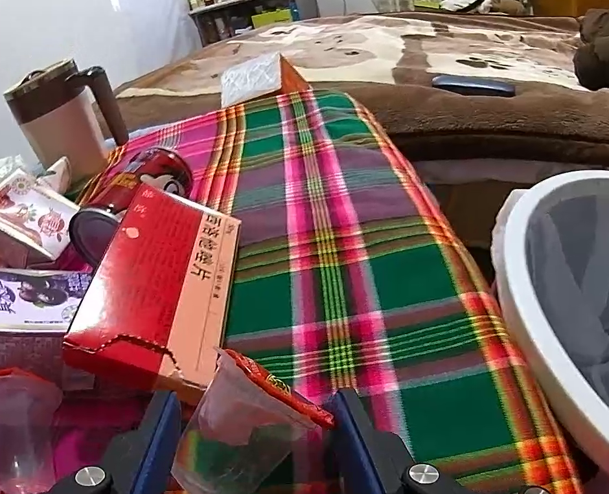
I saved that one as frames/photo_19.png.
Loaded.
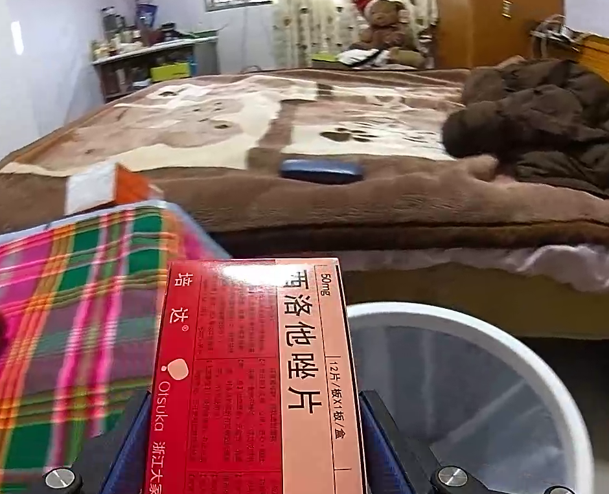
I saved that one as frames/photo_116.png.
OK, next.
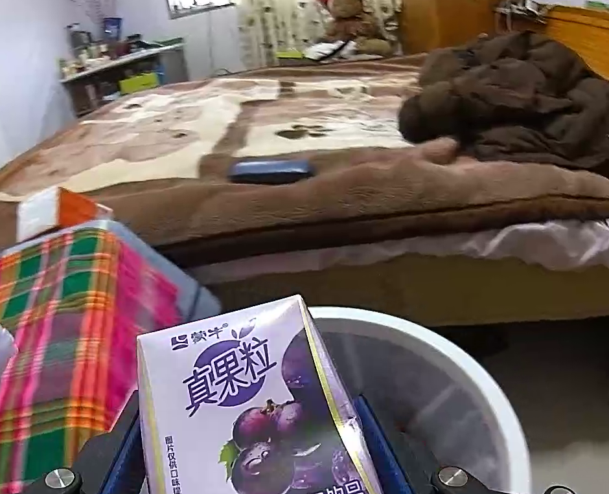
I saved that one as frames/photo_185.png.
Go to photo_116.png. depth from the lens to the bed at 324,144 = 833mm.
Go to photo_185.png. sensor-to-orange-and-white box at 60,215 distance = 456mm.
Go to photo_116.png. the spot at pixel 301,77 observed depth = 1568mm.
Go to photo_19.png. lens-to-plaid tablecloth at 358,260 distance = 196mm.
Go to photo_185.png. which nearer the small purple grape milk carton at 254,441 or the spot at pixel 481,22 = The small purple grape milk carton at 254,441.
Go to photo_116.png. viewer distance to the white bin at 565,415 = 200mm.
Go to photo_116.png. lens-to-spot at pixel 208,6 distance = 2263mm.
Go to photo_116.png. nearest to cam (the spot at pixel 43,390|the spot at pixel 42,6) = The spot at pixel 43,390.
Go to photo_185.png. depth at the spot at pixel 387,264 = 559mm.
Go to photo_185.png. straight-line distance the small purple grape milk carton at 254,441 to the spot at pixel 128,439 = 32mm.
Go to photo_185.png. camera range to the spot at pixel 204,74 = 2424mm.
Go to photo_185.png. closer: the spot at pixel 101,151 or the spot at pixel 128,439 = The spot at pixel 128,439.
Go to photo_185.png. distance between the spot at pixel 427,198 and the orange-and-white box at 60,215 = 494mm.
